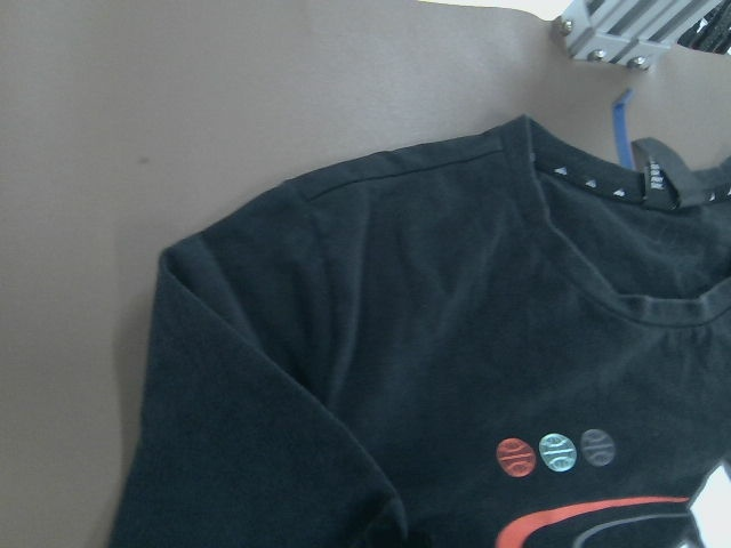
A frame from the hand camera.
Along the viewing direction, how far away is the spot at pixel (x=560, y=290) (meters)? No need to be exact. 0.28 m
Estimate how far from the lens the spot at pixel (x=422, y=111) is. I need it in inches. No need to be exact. 12 in
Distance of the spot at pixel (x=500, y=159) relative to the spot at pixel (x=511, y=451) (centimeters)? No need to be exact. 15 cm
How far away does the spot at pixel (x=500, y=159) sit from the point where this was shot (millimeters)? 293 mm
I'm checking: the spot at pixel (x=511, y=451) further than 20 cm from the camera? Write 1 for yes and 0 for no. 1
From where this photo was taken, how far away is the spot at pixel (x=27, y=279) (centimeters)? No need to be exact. 21 cm
